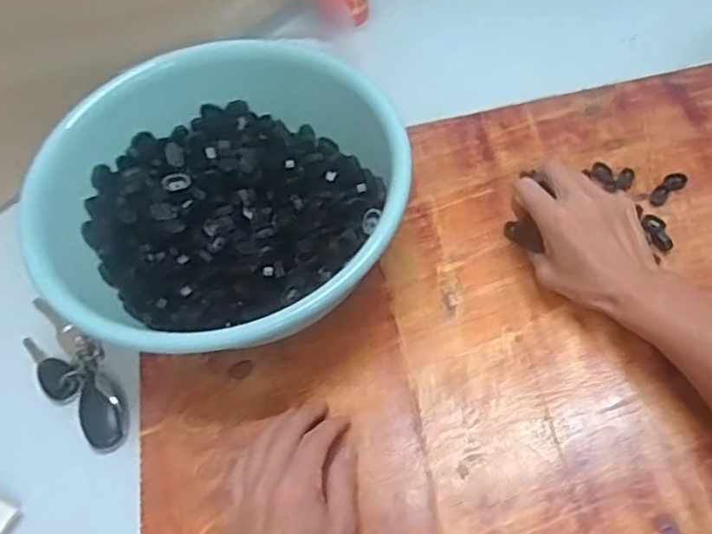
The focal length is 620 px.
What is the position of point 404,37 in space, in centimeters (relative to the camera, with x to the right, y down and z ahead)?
(6.8, -29.2, 83.8)

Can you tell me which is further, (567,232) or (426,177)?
(426,177)

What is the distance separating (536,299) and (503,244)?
64 mm

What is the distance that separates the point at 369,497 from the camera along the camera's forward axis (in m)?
0.46

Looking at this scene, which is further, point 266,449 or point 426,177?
point 426,177

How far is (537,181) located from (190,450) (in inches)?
13.97

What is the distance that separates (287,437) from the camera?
46.3 centimetres

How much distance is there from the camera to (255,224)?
59.9 centimetres

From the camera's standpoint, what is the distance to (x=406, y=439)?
477 millimetres

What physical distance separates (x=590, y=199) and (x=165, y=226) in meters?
0.37

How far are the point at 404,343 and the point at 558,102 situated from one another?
0.31 metres

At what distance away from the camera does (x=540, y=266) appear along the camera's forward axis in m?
0.50

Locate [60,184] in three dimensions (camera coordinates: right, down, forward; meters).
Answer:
(-0.237, -0.063, 0.567)

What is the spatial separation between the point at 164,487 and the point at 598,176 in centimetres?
46.6

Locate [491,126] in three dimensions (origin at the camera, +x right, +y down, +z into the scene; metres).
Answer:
(0.139, -0.140, 0.632)

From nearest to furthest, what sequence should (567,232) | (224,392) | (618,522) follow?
1. (618,522)
2. (567,232)
3. (224,392)

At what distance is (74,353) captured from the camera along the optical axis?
59.3cm

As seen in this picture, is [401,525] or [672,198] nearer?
[401,525]

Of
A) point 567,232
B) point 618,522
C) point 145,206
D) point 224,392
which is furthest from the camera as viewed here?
point 145,206

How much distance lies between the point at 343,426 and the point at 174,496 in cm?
13.9

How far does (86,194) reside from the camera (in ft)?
1.94

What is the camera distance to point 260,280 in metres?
0.55

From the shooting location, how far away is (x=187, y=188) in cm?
60.6
